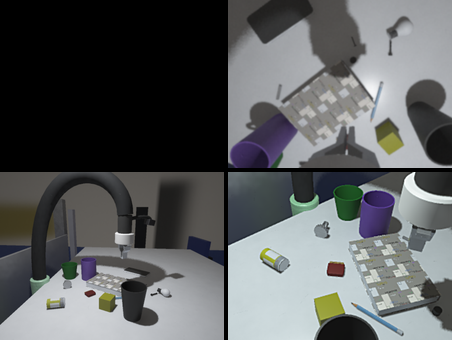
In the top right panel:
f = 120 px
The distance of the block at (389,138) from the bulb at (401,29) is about 24cm.
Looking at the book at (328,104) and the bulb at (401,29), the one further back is the book.
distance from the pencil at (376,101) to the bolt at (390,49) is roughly 13cm
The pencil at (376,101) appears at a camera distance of 29cm.
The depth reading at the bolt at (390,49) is 25cm.
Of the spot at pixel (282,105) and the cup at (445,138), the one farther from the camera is the spot at pixel (282,105).
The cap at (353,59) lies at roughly 27cm from the camera.
